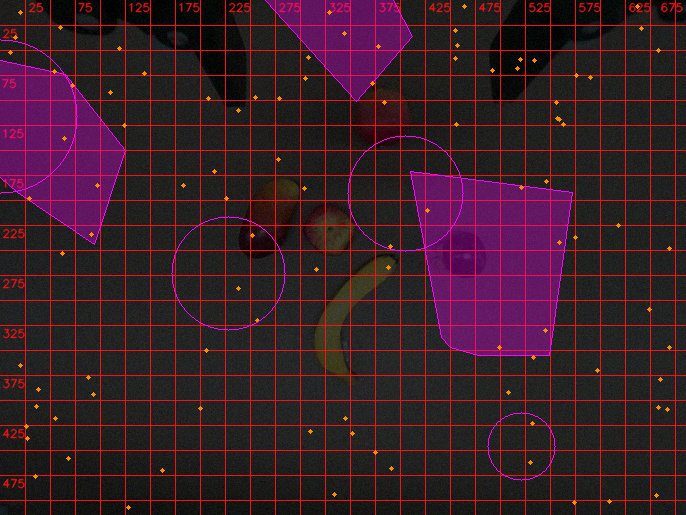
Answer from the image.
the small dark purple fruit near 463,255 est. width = 6.7 cm.
